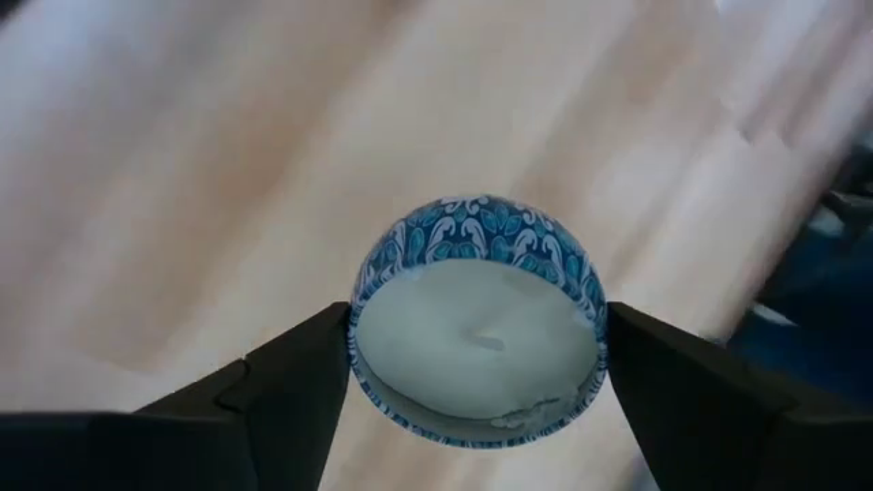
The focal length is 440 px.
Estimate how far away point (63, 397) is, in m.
0.16
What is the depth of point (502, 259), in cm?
8.4
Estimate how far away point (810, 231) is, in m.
0.36
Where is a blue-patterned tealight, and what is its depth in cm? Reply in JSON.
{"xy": [478, 321], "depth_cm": 9.7}
